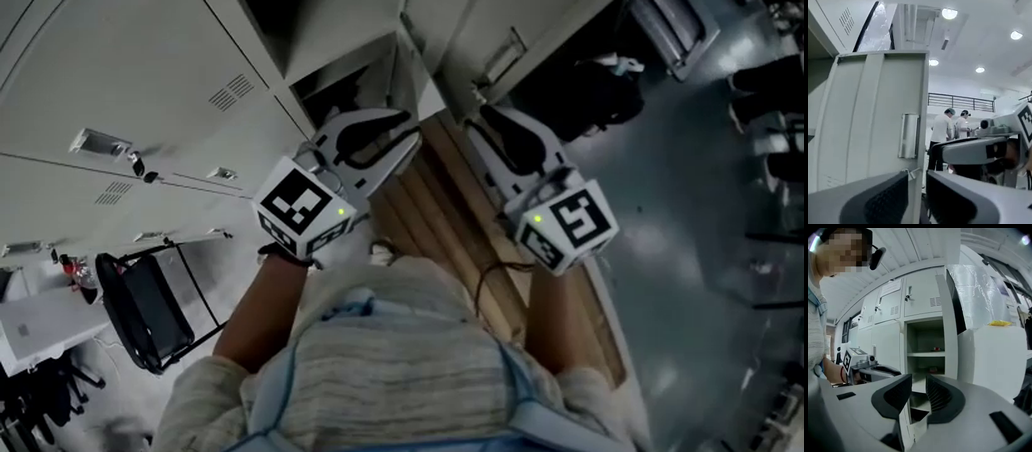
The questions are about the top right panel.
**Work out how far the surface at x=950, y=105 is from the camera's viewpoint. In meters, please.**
roughly 5.769 m

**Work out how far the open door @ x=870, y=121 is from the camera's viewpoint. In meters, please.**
roughly 0.227 m

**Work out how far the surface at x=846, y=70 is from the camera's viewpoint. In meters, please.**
roughly 0.262 m

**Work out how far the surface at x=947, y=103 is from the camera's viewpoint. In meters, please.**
roughly 5.793 m

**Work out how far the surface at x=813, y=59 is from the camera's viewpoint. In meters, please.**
roughly 0.285 m

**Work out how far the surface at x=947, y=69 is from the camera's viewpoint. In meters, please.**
roughly 5.658 m

